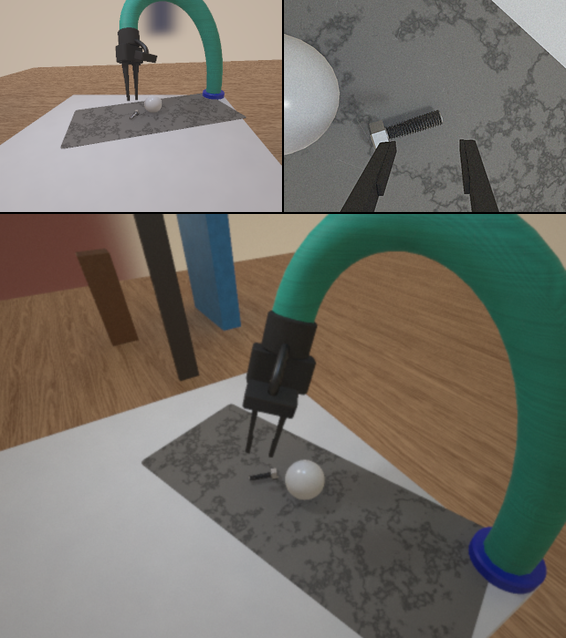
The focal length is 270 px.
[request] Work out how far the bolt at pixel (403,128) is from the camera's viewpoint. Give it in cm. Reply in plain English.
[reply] From where the picture was taken, the bolt at pixel (403,128) is about 18.8 centimeters away.
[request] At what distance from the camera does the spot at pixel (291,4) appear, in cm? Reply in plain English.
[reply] The distance between the camera and the spot at pixel (291,4) comes out to 17.6 centimeters.
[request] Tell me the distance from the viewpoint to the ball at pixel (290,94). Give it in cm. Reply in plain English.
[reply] From the viewpoint of this photo, the ball at pixel (290,94) is 12.5 centimeters away.
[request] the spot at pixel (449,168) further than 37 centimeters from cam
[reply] No.
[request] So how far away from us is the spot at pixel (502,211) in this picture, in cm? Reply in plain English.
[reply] The distance from the camera to the spot at pixel (502,211) is 23.1 centimeters.
